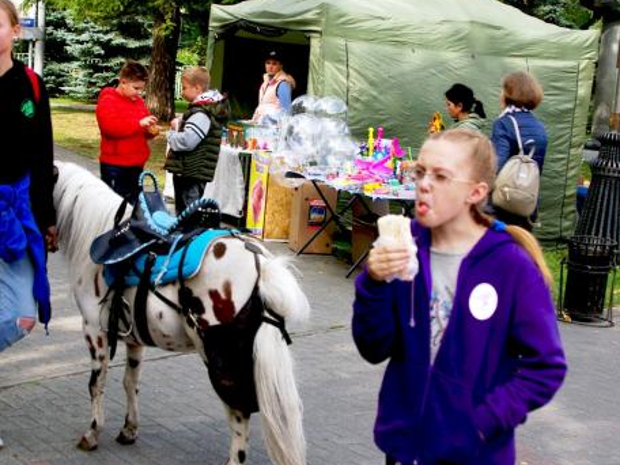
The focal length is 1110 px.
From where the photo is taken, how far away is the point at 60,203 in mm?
5598

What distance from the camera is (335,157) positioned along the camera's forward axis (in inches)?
455

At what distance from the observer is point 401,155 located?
482 inches

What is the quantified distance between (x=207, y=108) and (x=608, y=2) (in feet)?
48.9

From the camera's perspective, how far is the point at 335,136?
11803 millimetres

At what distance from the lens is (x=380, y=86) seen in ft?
43.7

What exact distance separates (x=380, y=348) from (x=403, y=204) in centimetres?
863

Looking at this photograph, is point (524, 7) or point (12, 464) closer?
point (12, 464)

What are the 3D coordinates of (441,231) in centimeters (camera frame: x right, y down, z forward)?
(37, 0, 315)

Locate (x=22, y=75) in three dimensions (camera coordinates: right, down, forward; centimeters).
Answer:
(-136, -74, 519)

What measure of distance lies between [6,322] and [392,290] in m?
2.70

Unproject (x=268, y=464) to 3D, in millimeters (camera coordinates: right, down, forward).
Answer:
(-207, 1154, 5557)

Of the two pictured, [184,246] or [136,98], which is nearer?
[184,246]

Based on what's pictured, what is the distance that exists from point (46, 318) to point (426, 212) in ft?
9.69

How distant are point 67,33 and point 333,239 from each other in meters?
26.3

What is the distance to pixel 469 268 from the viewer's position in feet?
9.98

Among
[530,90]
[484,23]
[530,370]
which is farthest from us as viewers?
[484,23]

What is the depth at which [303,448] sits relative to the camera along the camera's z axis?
4849 millimetres

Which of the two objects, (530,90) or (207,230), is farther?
(530,90)

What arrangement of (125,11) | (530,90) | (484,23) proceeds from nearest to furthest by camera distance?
(530,90) < (484,23) < (125,11)

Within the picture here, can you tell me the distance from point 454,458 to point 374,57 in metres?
10.5

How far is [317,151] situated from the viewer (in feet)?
38.1

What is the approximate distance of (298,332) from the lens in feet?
28.0
